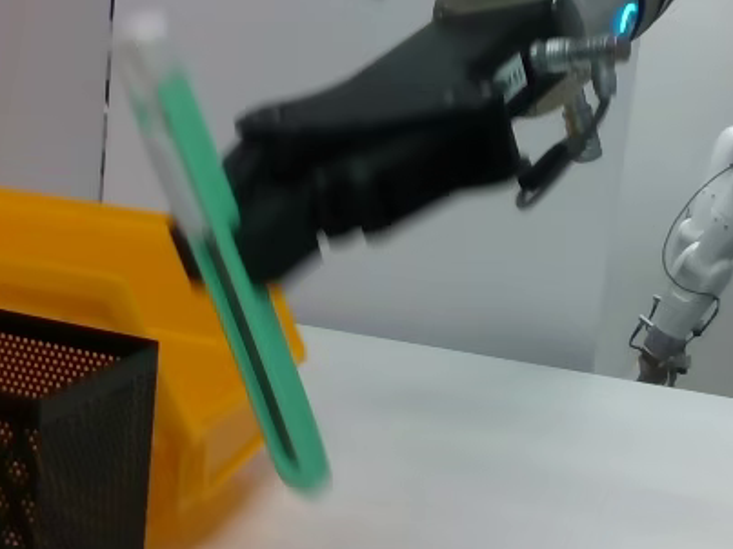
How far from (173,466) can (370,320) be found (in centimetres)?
42.7

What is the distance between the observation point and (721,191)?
1851 millimetres

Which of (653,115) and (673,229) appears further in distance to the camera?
(653,115)

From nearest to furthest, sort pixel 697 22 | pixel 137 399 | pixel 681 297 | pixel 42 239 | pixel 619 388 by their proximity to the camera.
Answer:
pixel 137 399, pixel 42 239, pixel 619 388, pixel 681 297, pixel 697 22

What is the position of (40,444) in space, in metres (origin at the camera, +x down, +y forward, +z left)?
(0.050, 0.333, 0.096)

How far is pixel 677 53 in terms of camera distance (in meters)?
2.361

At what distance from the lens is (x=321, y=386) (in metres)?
0.709

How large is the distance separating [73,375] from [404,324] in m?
0.471

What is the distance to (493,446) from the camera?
24.91 inches

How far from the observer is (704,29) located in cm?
233.9

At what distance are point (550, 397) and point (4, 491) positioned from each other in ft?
1.486

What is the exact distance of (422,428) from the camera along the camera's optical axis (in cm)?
65.1

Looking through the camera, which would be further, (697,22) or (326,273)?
(697,22)

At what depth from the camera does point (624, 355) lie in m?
2.544

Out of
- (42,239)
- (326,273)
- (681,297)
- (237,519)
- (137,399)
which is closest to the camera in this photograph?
(137,399)

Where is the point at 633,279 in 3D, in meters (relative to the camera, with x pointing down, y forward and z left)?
(0.010, 2.486, -0.600)

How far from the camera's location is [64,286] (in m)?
0.438

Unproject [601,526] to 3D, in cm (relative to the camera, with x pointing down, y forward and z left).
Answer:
(12.2, 54.3, -11.3)

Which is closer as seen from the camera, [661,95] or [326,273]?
[326,273]

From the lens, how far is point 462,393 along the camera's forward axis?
0.718 m

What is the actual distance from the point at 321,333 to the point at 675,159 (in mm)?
1765

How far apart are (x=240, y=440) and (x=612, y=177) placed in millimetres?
410

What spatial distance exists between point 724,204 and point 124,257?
1.443 m
